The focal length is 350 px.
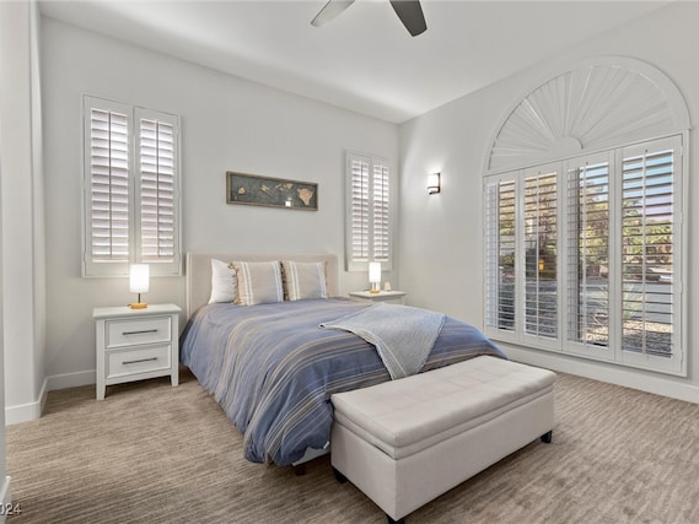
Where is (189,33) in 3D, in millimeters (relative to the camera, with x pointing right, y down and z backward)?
(-1430, -2044, -3140)

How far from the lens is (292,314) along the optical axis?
2655 millimetres

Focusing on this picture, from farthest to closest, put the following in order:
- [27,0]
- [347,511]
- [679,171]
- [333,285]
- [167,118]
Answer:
[333,285] > [167,118] > [679,171] > [27,0] > [347,511]

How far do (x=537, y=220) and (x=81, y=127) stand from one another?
14.3 feet

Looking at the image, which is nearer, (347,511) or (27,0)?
(347,511)

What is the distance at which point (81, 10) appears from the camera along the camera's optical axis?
2843mm

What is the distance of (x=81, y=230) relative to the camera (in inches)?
119

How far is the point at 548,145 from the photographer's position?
361cm

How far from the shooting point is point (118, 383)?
2.91 m

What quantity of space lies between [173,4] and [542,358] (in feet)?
15.2

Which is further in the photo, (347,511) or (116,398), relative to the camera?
(116,398)

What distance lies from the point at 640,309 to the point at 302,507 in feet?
10.1

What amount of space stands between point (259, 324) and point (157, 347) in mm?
1235

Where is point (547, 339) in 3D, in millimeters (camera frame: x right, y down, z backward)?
(2000, 783, -3602)

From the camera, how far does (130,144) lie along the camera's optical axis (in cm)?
323

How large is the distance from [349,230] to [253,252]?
4.45 ft

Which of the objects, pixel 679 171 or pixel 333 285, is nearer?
pixel 679 171

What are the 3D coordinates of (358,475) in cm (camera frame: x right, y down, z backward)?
(4, 96, -158)

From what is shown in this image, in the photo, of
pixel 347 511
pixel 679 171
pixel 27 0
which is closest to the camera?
pixel 347 511

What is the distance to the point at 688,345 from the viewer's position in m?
2.79

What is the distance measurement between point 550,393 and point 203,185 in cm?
349

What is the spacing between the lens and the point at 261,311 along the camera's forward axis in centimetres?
287

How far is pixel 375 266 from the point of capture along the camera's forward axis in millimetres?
4657
